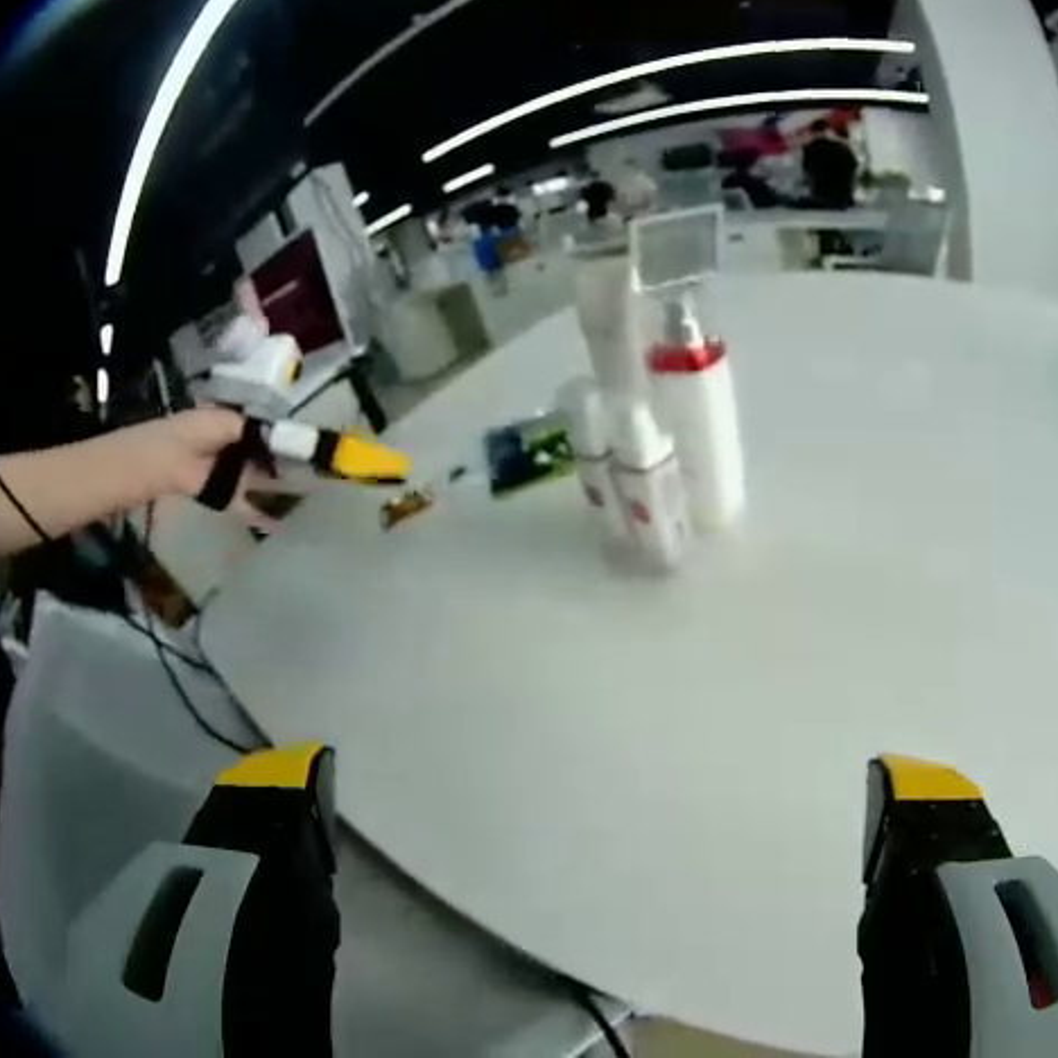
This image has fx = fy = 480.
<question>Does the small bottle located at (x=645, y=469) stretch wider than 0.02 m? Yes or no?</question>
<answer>yes</answer>
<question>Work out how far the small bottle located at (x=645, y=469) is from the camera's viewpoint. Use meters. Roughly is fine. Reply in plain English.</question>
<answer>As far as I can tell, the small bottle located at (x=645, y=469) is 0.25 m from the camera.</answer>
